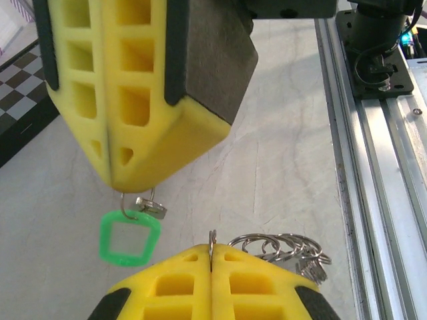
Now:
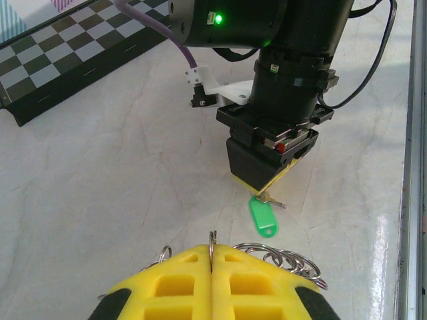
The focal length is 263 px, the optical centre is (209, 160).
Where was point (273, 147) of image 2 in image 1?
moved
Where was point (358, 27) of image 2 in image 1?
[270, 29]
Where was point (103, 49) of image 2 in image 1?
[35, 103]
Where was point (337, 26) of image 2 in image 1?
moved
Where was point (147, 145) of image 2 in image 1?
[98, 186]
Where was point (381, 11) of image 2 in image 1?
hidden
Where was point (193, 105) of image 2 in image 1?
hidden
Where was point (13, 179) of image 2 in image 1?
out of view
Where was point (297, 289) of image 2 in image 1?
on the gripper
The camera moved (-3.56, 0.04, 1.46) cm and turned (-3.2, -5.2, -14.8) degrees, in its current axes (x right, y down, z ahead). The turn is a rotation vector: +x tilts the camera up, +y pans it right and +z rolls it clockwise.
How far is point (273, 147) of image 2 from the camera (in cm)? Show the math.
Match in image 1: it moved, so can't triangulate
Estimated depth ≈ 20.2 cm
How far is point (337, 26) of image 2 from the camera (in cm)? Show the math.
Match in image 1: it moved, so can't triangulate
Estimated depth ≈ 17.2 cm
